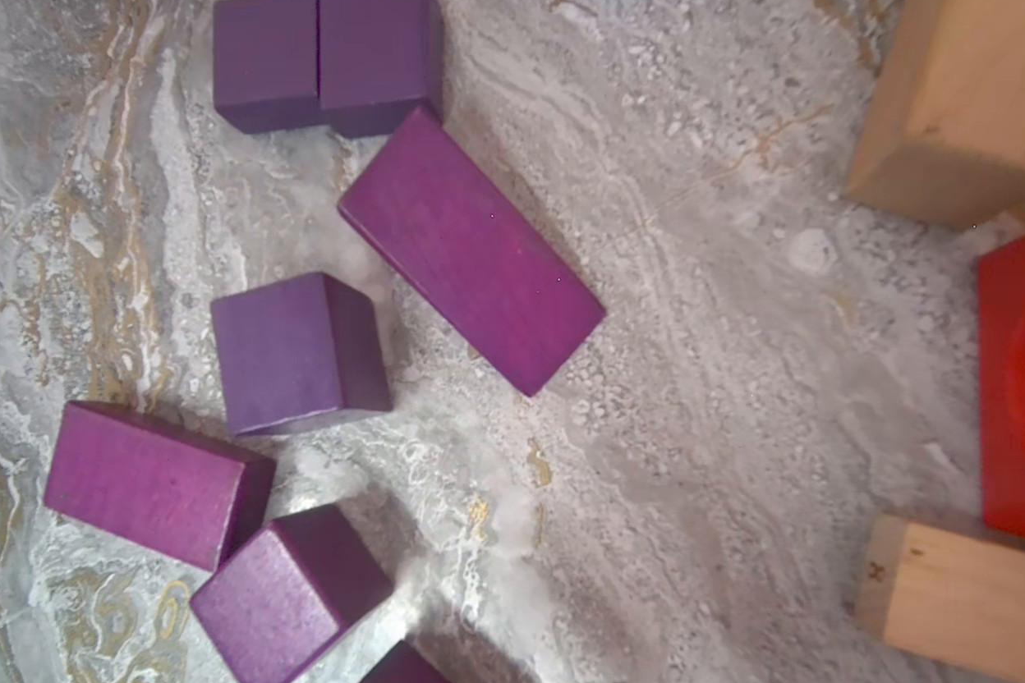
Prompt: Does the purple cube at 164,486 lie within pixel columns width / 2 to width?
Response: No

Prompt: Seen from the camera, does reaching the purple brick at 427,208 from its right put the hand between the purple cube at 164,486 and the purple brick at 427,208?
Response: No

